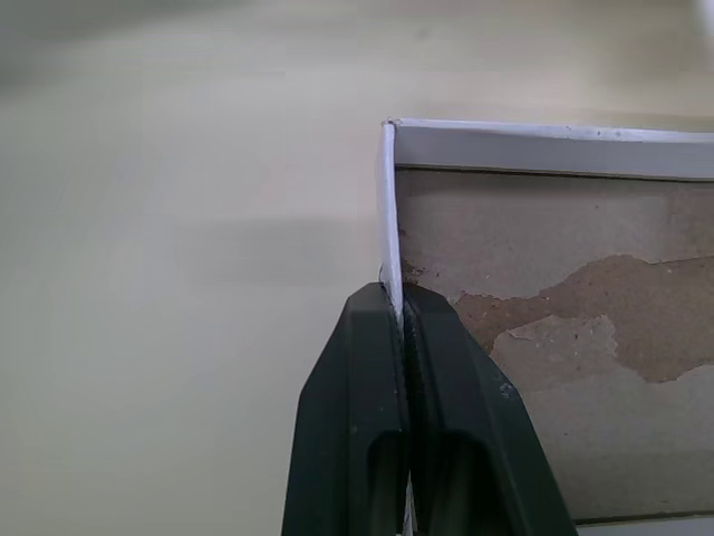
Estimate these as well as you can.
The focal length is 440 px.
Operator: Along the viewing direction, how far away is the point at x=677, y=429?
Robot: 10.9 centimetres
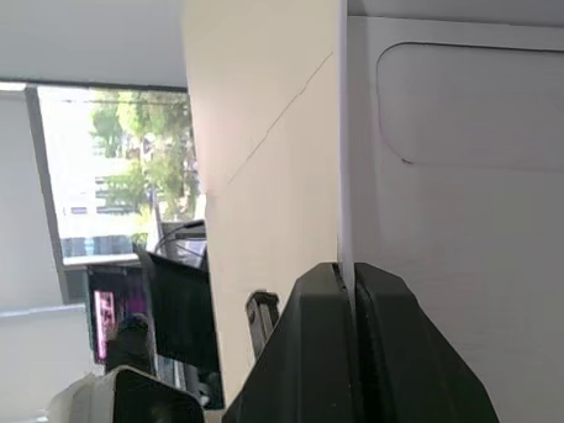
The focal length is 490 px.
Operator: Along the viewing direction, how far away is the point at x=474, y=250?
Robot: 11.1 centimetres
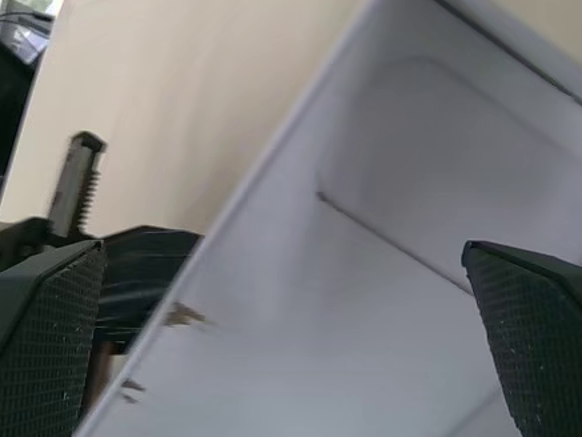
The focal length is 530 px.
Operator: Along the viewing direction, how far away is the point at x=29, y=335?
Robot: 6.5 centimetres
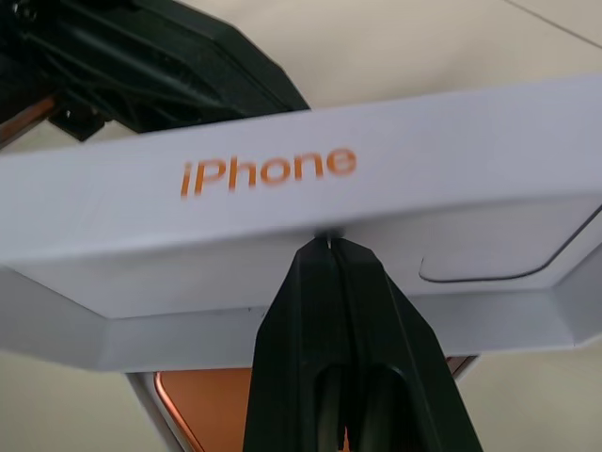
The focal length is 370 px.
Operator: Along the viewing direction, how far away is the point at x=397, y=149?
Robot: 7.9 centimetres
